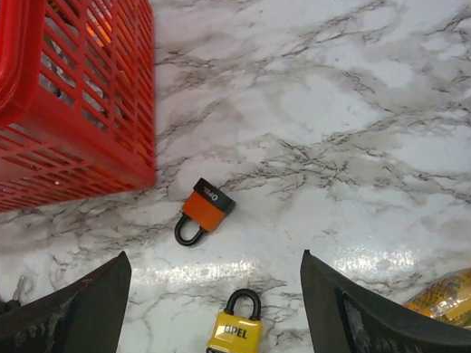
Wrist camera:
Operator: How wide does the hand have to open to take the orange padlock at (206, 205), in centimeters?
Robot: roughly 4cm
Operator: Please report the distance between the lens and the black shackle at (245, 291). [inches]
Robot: Looks like 14in.
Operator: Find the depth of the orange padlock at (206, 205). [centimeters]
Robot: Around 37cm.
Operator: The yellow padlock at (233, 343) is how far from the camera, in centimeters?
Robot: The yellow padlock at (233, 343) sits about 33cm away.
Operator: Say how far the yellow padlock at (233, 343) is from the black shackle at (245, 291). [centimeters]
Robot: Looks like 5cm.
